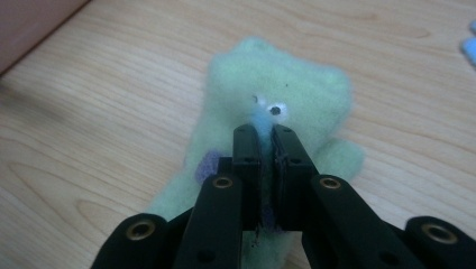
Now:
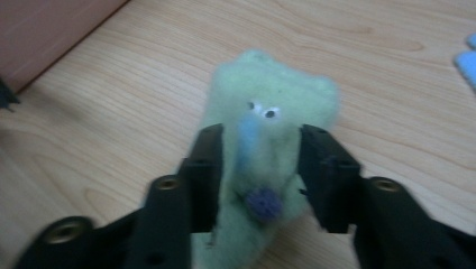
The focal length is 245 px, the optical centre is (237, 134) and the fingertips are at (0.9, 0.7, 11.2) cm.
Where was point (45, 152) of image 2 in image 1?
[23, 160]
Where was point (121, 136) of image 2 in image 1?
[115, 137]
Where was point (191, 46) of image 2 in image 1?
[186, 34]
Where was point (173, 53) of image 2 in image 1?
[166, 41]
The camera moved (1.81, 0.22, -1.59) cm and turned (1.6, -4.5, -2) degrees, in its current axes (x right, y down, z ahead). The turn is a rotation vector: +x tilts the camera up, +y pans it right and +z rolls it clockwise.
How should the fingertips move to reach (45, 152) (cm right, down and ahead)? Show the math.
Match in image 1: (23, 160)
Lens distortion: small
Corrected for the turn = (23, 160) rotated by (-1.6, 4.5, 2) degrees = (53, 158)
Parallax in x = 53 - 45 = 8 px, too small to triangulate
Depth by eye ≈ 16.6 cm
Right of the camera ≈ -13.2 cm
Down from the camera ≈ 1.3 cm
Offset = (right, down, depth) - fingertips = (-13.2, 1.3, 16.6) - (0.9, 0.7, 11.2) = (-14.1, 0.6, 5.4) cm
Between the fingers? no
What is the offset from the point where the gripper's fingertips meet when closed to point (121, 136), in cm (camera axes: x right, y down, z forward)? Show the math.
Match in image 1: (115, 137)
Lens distortion: small
Corrected for the turn = (115, 137) rotated by (-1.6, 4.5, 2) degrees = (138, 140)
Parallax in x = 138 - 121 = 17 px
Pixels from centre = 138 - 237 = -99 px
Depth = (focal length × move right - pixels from centre × move ahead) / parallax = (245 × 1.81 - (-99) × (-1.59)) / 17 = (443.45 - 157.41) / 17 = 286.04 / 17 = 16.8 cm
Right of the camera = (x - centre x) × depth / focal length = (121 - 237) × 16.8 / 245 = -8.0 cm
Down from the camera = (y - centre y) × depth / focal length = (136 - 134) × 16.8 / 245 = 0.1 cm
Offset = (right, down, depth) - fingertips = (-8.0, 0.1, 16.8) - (0.9, 0.7, 11.2) = (-8.9, -0.6, 5.6) cm
Between the fingers? no
